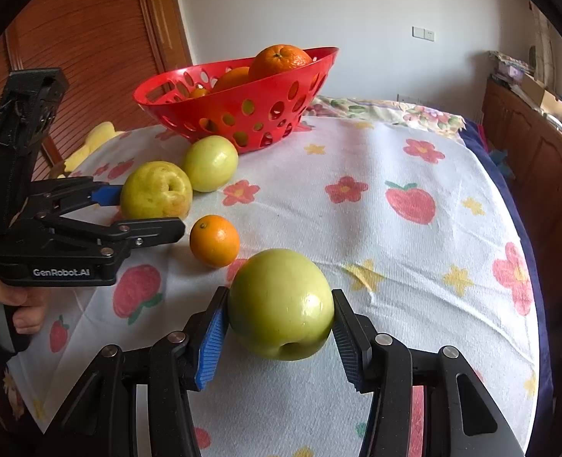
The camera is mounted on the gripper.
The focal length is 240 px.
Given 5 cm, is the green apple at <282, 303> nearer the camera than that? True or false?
False.
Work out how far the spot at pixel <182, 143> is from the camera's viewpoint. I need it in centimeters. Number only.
29.9
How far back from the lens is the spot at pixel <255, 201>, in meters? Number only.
0.197
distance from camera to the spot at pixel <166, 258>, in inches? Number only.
6.5
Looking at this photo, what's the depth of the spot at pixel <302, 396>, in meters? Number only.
0.098
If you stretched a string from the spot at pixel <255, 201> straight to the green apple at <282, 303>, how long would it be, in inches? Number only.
4.9
